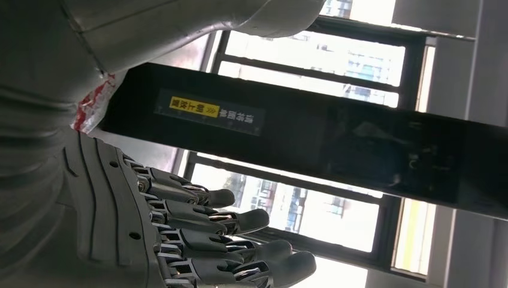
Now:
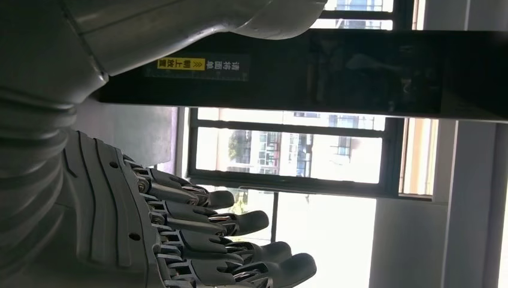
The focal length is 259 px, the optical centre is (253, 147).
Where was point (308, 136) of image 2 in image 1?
[302, 189]
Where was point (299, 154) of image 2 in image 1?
[291, 205]
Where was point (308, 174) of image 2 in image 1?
[297, 227]
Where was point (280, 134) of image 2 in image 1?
[275, 183]
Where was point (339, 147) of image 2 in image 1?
[333, 205]
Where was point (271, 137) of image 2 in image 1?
[266, 184]
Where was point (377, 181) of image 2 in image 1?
[370, 250]
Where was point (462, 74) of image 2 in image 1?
[479, 166]
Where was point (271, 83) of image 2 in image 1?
[282, 142]
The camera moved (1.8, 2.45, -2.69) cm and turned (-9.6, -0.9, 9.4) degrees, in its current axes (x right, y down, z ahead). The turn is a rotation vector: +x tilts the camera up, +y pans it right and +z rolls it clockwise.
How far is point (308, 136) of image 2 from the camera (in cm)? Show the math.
In image 1: (302, 189)
Lens distortion: small
With the camera's turn undone = (302, 189) rotated by (9.6, 0.9, -9.4) degrees = (308, 137)
Disparity in y = 137 - 136 = 1 px, too small to triangulate
Estimated depth ≈ 267.9 cm
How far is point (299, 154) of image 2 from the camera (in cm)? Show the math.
In image 1: (291, 205)
Lens distortion: small
With the camera's turn undone = (291, 205) rotated by (9.6, 0.9, -9.4) degrees = (300, 154)
Disparity in x = 300 - 299 = 1 px, too small to triangulate
Estimated depth ≈ 269.8 cm
